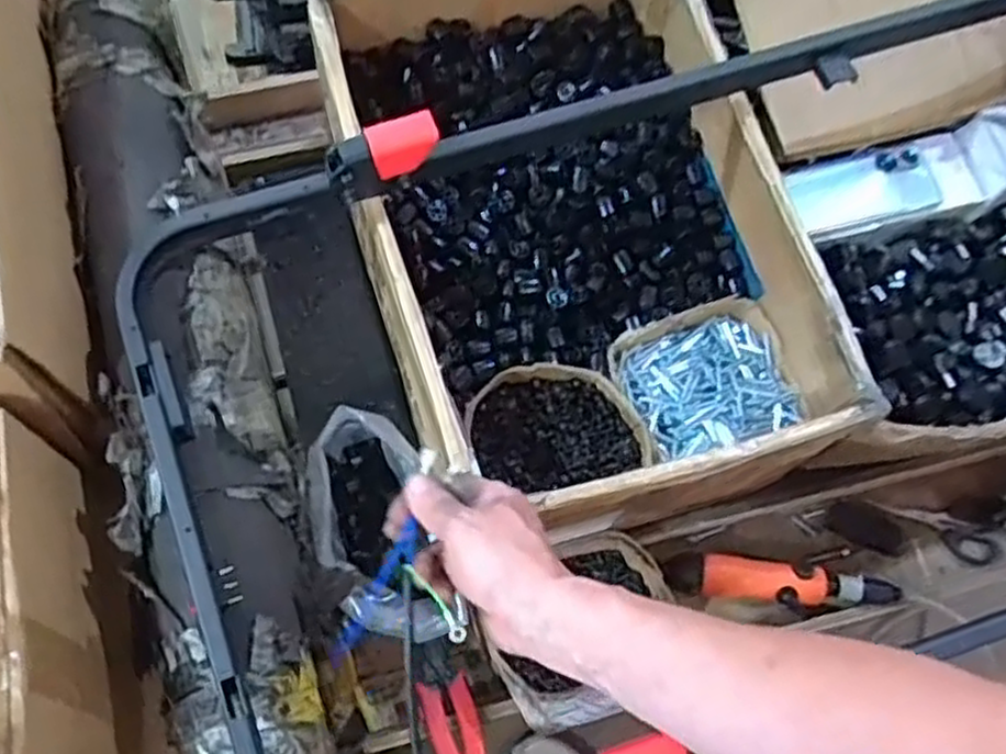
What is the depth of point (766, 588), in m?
0.79
